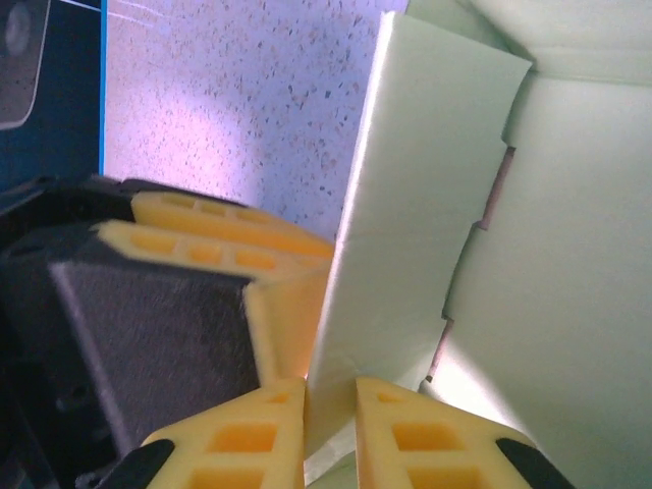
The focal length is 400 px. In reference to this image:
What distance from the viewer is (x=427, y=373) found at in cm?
11.2

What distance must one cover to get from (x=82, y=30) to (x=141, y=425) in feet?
1.95

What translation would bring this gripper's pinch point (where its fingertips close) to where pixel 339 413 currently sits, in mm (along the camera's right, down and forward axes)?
(2, 4, 1)

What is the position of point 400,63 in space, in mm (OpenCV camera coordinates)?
(12, -30, 64)

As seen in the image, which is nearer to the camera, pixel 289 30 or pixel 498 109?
pixel 498 109

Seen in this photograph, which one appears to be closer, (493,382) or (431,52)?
(431,52)

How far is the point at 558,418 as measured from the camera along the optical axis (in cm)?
8.5

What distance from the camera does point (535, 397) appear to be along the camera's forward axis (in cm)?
8.9

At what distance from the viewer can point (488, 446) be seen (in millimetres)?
61

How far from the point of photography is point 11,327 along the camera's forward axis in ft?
0.25

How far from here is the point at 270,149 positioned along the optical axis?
17.5 cm

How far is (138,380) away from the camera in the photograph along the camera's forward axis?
0.08m

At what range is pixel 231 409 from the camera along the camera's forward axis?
2.91 inches

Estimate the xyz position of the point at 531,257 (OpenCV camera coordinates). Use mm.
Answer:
(45, 2, 89)

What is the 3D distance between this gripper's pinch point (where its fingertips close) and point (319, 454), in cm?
1.7

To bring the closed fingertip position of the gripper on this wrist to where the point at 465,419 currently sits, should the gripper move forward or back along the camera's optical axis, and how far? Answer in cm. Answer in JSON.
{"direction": "back", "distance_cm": 2.4}

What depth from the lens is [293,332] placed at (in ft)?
0.30

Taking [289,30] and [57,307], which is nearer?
[57,307]

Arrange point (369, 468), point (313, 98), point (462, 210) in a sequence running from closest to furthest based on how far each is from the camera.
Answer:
point (369, 468) < point (462, 210) < point (313, 98)

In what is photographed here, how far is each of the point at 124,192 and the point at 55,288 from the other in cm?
4.7

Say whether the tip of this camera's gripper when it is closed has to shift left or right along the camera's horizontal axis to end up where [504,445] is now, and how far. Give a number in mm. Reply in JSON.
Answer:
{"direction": "right", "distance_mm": 26}

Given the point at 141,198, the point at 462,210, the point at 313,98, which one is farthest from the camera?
the point at 313,98

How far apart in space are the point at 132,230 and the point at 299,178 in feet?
0.26

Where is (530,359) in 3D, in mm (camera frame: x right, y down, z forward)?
(46, 25, 89)

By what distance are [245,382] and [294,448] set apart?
2.8 cm

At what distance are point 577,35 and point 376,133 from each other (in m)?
0.04

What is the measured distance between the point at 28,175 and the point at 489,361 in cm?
61.8
